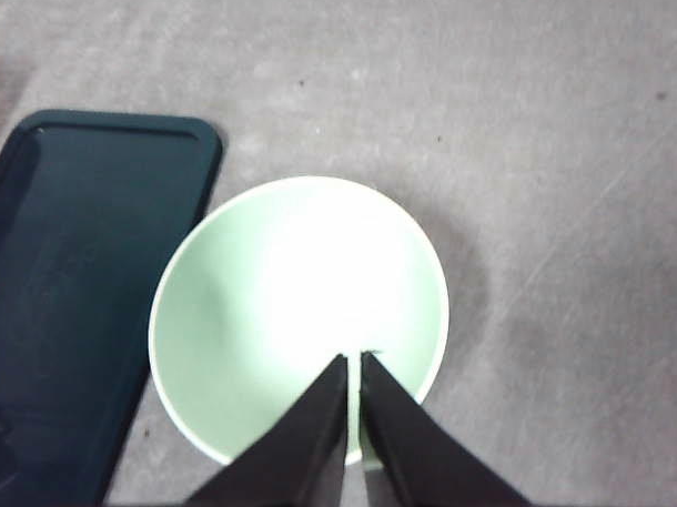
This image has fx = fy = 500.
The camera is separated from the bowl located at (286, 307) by 28.7cm.
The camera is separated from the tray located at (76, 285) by 31.1cm.
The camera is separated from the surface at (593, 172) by 28.5cm.
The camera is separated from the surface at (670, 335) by 24.3cm.
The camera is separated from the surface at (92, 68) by 39.3cm.
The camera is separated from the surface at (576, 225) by 27.4cm.
